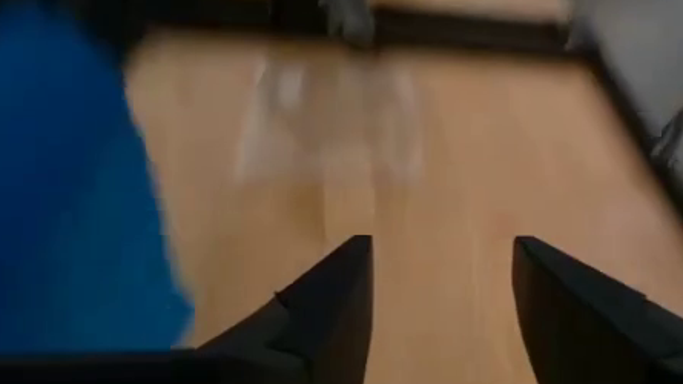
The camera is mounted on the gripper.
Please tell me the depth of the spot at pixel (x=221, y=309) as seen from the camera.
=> 35.6 cm.
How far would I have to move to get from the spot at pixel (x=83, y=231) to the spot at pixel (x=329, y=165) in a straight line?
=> 28.7 cm.
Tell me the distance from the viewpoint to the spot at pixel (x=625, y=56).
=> 209.7 cm.
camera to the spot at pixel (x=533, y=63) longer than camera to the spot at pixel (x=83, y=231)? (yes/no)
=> Yes.
